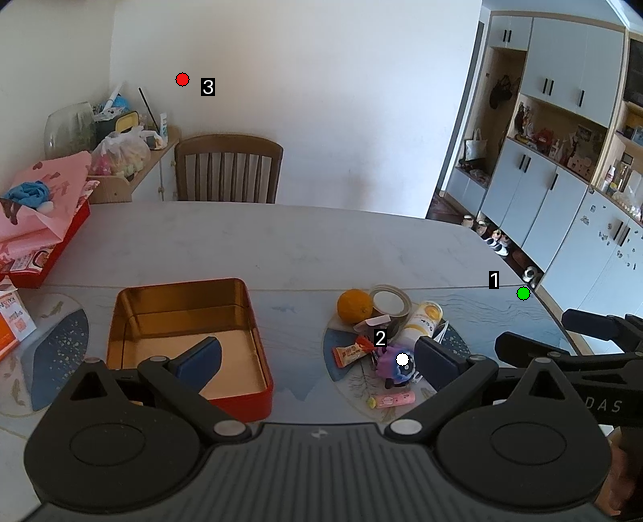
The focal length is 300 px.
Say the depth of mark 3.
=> 37.7 inches
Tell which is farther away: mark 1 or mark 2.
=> mark 1
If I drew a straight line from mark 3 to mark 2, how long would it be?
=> 49.3 inches
